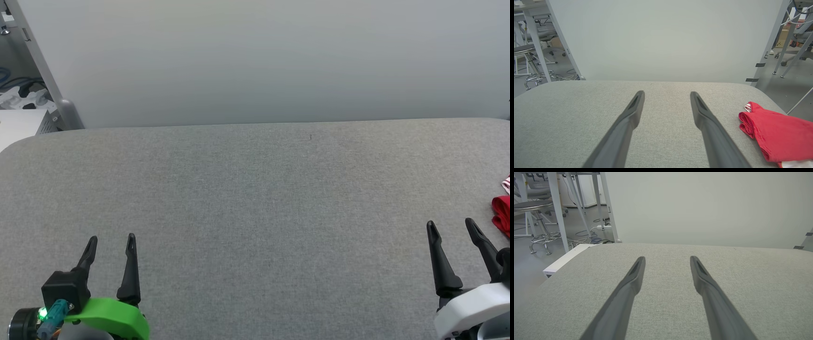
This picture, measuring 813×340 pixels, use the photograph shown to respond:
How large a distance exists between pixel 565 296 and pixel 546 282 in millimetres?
110

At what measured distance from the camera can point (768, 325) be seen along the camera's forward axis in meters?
0.206

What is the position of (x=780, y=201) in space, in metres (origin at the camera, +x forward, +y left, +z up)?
(0.548, -0.594, 0.255)

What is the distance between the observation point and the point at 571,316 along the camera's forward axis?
220 millimetres

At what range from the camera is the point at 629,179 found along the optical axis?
579 millimetres

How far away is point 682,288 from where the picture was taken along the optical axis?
0.915 feet

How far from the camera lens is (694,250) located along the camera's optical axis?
1.460ft

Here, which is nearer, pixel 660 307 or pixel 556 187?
pixel 660 307

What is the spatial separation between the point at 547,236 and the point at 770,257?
180.4 cm

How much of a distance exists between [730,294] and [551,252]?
159.2 cm

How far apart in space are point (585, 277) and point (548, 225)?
2351 millimetres

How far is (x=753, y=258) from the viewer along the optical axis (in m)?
0.397

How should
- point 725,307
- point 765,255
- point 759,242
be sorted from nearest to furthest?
point 725,307 → point 765,255 → point 759,242

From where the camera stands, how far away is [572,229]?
1671 mm

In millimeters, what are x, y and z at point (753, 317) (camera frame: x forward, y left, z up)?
(219, -181, -134)

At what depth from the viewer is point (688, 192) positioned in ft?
1.904

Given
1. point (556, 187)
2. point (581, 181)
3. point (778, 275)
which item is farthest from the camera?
point (581, 181)

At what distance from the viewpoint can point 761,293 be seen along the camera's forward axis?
26.7 centimetres

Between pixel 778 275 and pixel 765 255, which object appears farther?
pixel 765 255

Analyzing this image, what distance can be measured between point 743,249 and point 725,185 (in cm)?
32.4

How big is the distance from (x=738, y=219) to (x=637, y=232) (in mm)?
605

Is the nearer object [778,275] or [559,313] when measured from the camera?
[559,313]

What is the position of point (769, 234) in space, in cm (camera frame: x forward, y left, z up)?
(64.9, -62.6, 10.3)
